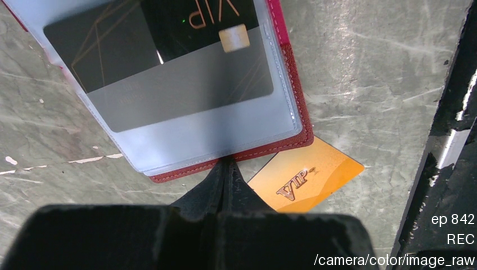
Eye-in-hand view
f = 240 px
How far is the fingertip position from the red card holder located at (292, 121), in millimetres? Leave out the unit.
53
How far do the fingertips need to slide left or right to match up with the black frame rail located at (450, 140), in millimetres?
128 to the right
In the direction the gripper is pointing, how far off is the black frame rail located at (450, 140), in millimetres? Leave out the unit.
6
